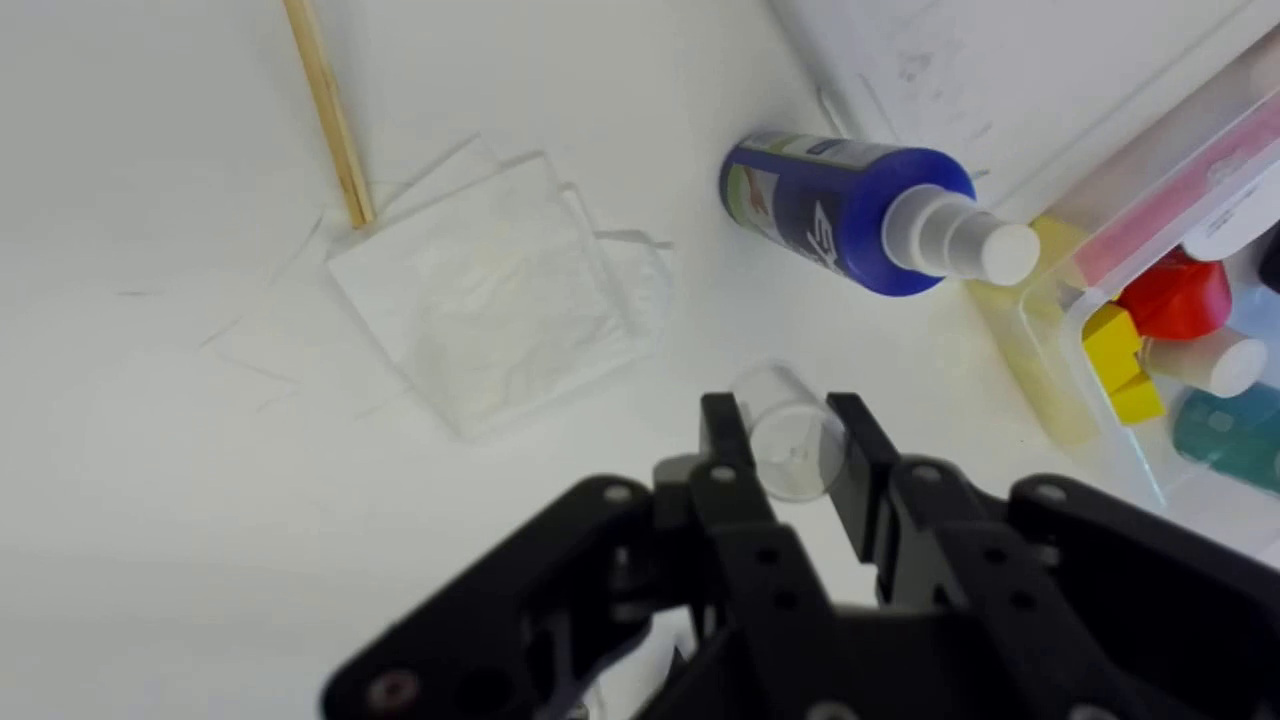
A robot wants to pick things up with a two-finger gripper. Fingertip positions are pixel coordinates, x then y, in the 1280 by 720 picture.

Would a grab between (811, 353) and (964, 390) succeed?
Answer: No

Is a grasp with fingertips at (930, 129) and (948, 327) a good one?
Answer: Yes

